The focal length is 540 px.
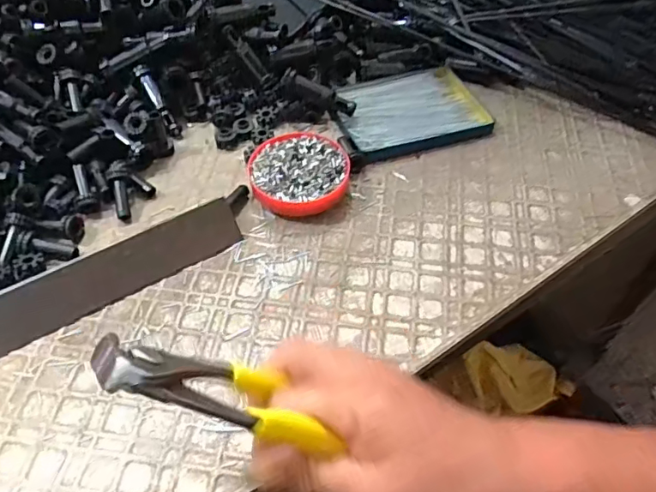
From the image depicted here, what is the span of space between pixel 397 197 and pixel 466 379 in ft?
1.959

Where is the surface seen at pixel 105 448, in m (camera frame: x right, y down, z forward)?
(-0.123, 0.112, 0.300)

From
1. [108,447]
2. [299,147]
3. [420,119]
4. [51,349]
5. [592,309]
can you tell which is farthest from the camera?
[592,309]

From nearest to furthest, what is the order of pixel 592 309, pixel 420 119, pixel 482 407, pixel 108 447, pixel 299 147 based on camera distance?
1. pixel 108 447
2. pixel 299 147
3. pixel 420 119
4. pixel 482 407
5. pixel 592 309

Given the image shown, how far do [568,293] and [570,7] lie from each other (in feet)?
2.256

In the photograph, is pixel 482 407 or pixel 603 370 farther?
pixel 603 370

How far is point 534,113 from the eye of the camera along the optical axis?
516 millimetres

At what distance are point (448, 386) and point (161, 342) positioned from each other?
714 mm

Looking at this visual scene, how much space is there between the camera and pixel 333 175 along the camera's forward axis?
41.9 cm

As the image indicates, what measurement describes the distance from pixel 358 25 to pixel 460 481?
465 millimetres

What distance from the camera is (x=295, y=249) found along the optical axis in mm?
396

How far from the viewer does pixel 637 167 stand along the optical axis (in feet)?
1.529

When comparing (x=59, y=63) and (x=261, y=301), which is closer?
(x=261, y=301)

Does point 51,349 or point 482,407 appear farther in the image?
point 482,407

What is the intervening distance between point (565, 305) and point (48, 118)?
101.5 centimetres

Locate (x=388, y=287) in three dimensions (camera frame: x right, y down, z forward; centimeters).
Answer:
(4.2, 2.9, 37.4)

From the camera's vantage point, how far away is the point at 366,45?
0.558m

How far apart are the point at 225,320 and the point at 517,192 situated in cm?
25.3

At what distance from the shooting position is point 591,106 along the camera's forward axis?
514 mm

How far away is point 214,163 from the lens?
459 mm

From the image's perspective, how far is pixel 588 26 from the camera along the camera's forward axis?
57.5 centimetres

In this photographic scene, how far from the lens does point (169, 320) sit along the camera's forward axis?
1.167ft

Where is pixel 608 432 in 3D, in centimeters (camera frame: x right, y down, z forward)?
(13.4, 8.9, 26.0)
